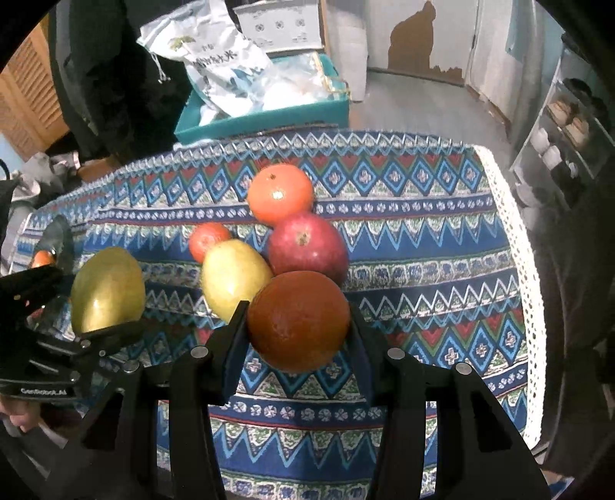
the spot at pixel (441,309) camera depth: 18.7 cm
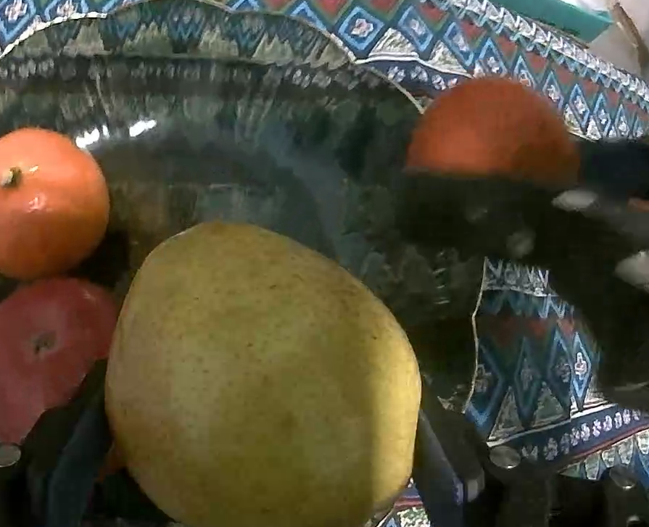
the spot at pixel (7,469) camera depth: 5.8 cm
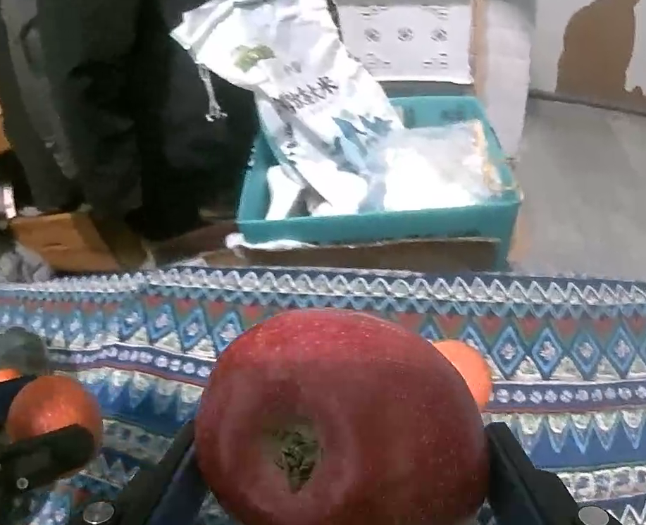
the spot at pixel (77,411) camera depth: 15.0 cm
